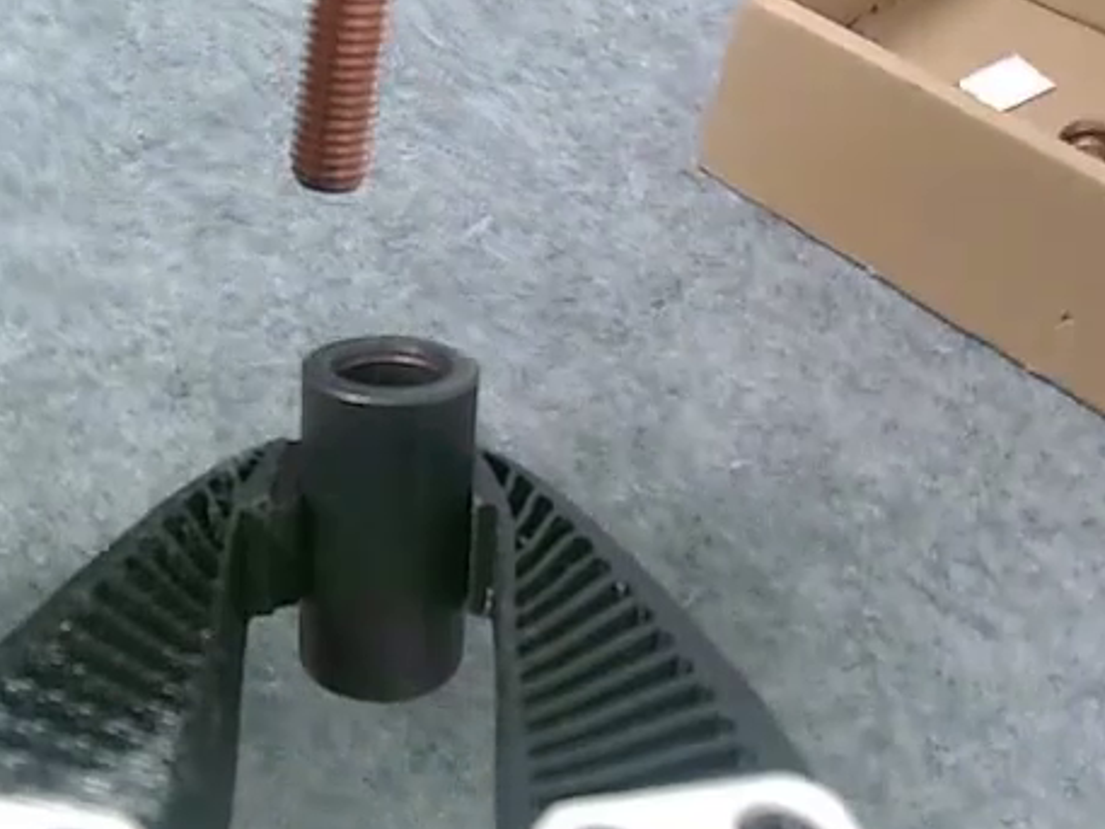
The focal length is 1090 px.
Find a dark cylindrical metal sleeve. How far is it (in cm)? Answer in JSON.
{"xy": [388, 402], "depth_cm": 11.6}
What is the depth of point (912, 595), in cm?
26.6
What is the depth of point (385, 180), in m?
0.346
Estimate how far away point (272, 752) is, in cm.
23.2
